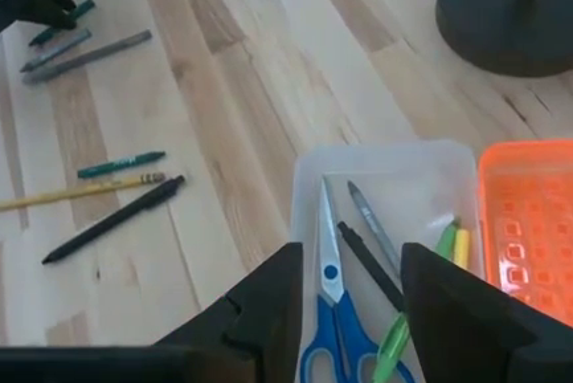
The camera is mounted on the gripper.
1. quick check: the yellow marker at column 147, row 178 left or right of the tool tip
left
2. Along the gripper's forward direction, how far do the fingertips have left to the yellow marker at column 147, row 178 in metres?
0.270
3. How far in front of the end effector tip, along its axis, is the scissors in metres?
0.148
